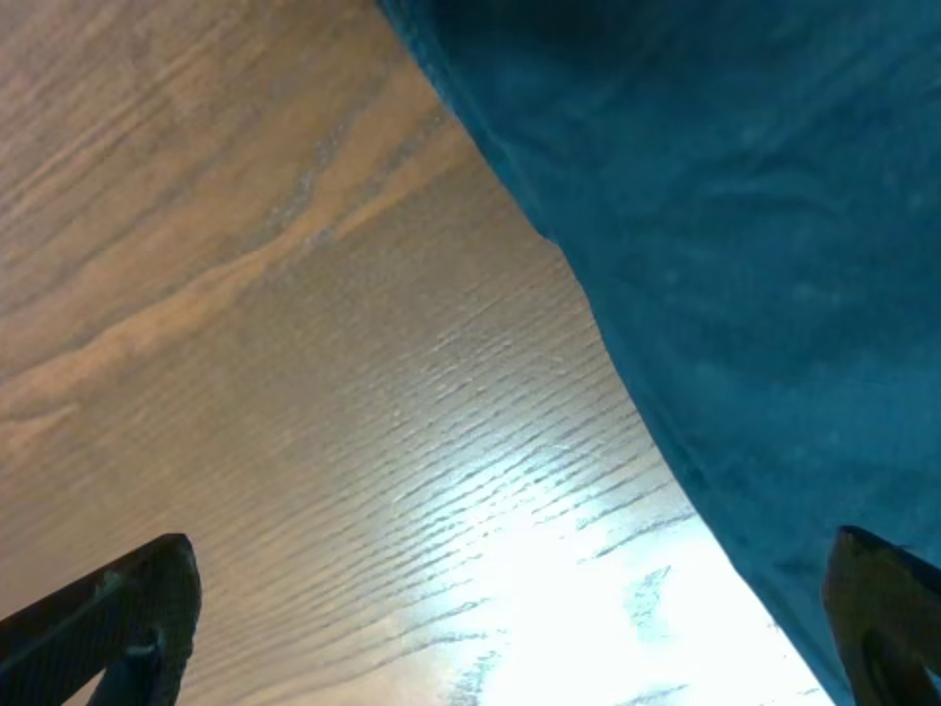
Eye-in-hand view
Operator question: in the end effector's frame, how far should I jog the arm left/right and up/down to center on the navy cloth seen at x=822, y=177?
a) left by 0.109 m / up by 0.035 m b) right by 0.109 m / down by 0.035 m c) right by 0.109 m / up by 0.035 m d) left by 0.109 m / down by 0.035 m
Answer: c) right by 0.109 m / up by 0.035 m
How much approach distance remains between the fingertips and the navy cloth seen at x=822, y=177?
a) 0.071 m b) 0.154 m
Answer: b) 0.154 m
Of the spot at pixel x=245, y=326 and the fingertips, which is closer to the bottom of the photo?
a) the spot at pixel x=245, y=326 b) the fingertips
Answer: b) the fingertips
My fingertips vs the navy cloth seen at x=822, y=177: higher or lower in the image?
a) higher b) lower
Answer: b) lower
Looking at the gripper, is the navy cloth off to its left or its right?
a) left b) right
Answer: b) right
